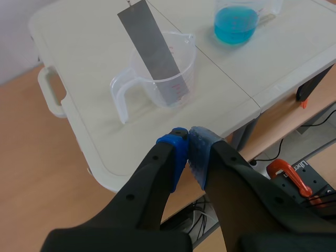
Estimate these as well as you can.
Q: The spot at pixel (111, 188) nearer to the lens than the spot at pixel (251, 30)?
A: yep
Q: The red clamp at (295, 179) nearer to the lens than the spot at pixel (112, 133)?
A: nope
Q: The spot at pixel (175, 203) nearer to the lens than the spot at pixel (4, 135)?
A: yep
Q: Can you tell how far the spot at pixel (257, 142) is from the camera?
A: 52.3 centimetres
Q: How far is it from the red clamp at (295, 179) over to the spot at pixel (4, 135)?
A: 81.1 centimetres
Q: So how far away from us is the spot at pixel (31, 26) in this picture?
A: 48.5 centimetres
